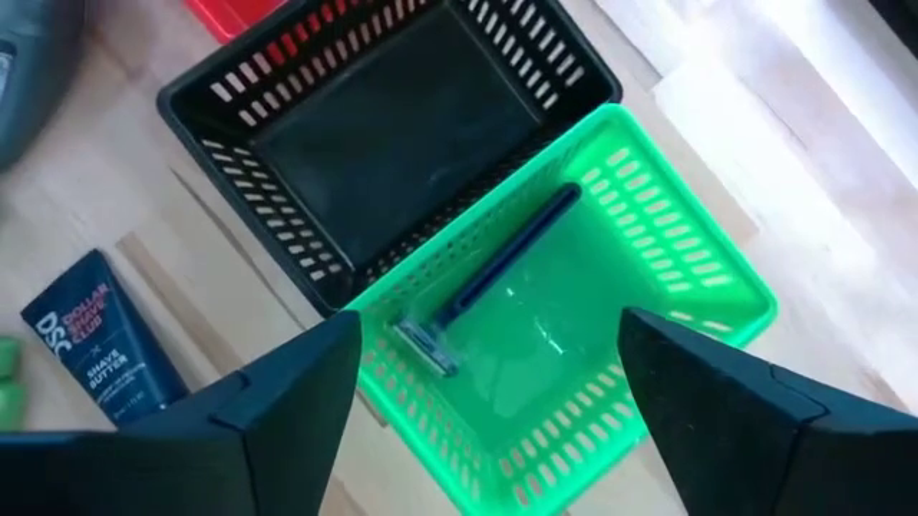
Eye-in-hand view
Which thirds line would the dark navy tube have to cross the centre of the frame to reach: left or right?
right
In the camera image, does the dark navy tube fail to be on the gripper's left?
no
